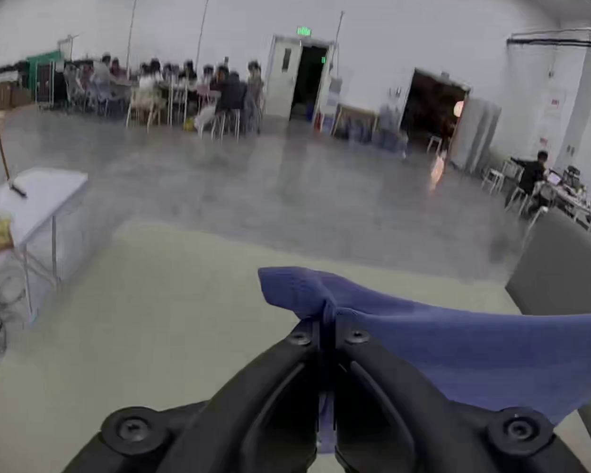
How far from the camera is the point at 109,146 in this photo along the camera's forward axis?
3.229m

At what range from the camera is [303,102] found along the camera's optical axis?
6244mm

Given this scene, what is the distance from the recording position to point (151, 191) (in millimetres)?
2414

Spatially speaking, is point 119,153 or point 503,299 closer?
point 503,299

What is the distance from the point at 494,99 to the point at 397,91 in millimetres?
2769

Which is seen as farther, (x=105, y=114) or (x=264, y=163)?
(x=105, y=114)

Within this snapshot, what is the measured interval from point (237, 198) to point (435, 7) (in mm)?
6435

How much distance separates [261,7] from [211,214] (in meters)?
5.692

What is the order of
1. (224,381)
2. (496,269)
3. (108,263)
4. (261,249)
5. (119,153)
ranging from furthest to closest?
(119,153), (496,269), (261,249), (108,263), (224,381)

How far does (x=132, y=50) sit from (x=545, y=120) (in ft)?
38.690

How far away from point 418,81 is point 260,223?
5.922 metres

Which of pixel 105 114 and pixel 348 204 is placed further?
pixel 105 114

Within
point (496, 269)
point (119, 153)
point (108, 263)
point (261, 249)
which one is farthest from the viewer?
point (119, 153)

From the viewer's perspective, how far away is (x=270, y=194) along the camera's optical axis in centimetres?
285.4

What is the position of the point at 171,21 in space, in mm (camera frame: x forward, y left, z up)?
(5023, 3438, 5407)

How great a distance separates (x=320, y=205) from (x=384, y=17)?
5267 mm

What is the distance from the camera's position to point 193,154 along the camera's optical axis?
11.283 feet

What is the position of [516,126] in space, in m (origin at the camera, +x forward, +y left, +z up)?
(5.274, -6.065, 2.860)

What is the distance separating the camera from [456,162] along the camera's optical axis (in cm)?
561.2

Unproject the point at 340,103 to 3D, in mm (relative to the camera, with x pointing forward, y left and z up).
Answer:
(5701, -1031, 3084)

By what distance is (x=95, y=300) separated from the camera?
0.768 m

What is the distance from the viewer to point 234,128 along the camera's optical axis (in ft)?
14.786

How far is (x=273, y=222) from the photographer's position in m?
2.386
